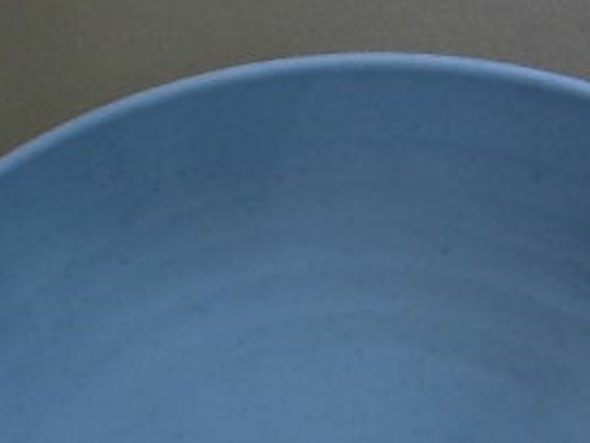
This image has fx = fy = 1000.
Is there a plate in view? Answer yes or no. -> Yes.
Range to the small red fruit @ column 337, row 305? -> I can't find the small red fruit in this picture.
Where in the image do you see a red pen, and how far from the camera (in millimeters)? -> This photo doesn't show any red pen.
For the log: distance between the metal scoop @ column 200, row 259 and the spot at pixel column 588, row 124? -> I can't see the metal scoop here.
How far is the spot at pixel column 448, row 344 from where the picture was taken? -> Looks like 179 mm.
